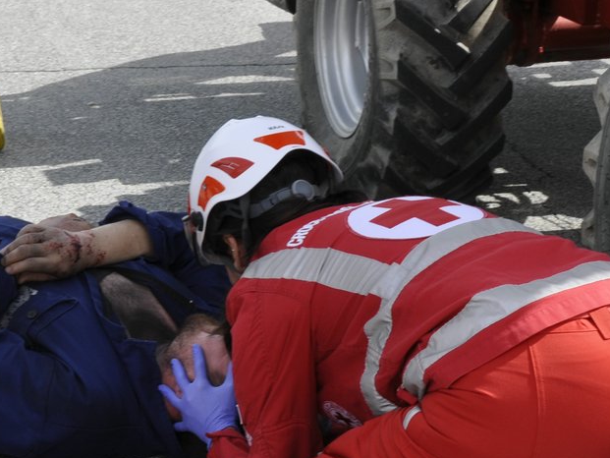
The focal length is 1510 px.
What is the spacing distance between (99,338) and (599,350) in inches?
65.0

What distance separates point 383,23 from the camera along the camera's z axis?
5.53 meters

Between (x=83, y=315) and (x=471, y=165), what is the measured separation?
5.92ft

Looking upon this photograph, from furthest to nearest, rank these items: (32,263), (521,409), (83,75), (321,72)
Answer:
(83,75) > (321,72) > (32,263) > (521,409)

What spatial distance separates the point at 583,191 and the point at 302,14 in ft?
4.56

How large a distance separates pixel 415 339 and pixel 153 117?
460 cm

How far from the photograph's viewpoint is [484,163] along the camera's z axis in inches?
220

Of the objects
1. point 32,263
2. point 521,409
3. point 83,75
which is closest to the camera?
point 521,409

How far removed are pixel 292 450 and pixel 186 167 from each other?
3430 millimetres

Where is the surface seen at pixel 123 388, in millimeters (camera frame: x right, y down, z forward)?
(-500, 440, 4137)

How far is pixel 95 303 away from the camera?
14.4 ft

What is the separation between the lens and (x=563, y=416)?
3056 mm

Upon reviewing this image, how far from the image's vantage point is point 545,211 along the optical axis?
617cm

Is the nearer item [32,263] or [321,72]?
[32,263]

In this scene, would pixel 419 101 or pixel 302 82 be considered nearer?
pixel 419 101

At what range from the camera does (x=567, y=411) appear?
306 centimetres

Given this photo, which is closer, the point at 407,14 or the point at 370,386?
the point at 370,386

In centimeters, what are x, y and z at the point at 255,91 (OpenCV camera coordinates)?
(-26, -73, 812)

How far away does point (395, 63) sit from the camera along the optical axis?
5469mm

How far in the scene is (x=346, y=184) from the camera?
228 inches

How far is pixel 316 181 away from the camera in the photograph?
13.2 feet

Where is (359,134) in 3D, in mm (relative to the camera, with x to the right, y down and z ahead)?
(199, -355, 5783)

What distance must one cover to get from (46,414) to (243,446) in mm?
589
